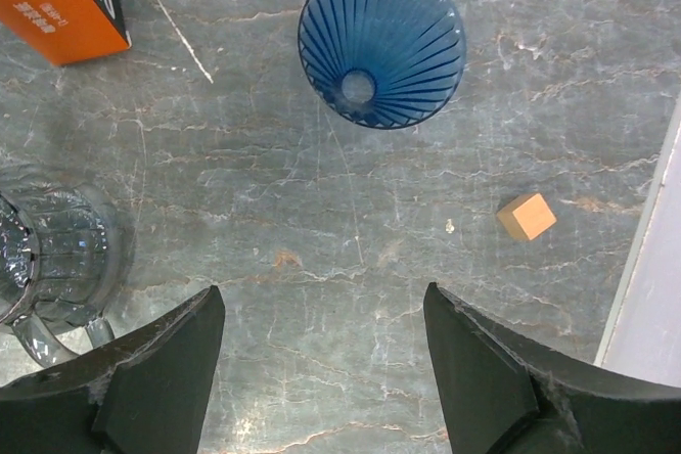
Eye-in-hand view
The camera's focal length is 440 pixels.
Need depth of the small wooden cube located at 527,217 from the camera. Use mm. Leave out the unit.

312

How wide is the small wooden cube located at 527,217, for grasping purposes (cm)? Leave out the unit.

3

